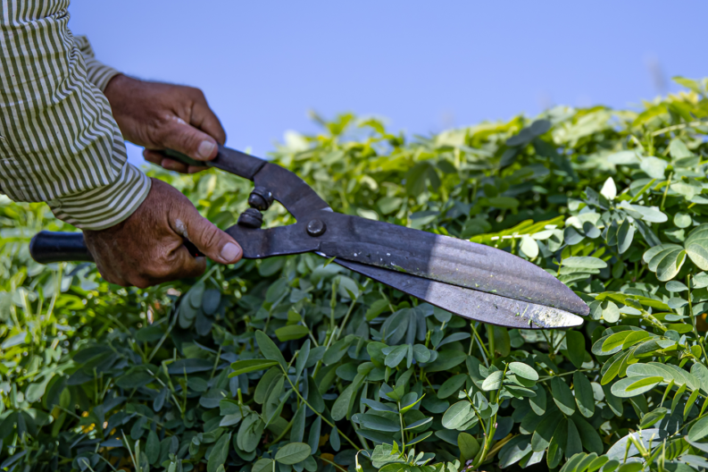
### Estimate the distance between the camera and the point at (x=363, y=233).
around 808 millimetres

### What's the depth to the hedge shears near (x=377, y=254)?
around 785 millimetres

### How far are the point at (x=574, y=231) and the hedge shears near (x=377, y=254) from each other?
around 172 millimetres

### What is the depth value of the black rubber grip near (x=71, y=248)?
around 874 millimetres

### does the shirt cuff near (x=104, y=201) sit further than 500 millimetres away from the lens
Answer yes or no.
yes

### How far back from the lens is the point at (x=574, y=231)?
around 796 millimetres

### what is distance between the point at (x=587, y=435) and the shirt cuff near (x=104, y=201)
around 455 millimetres

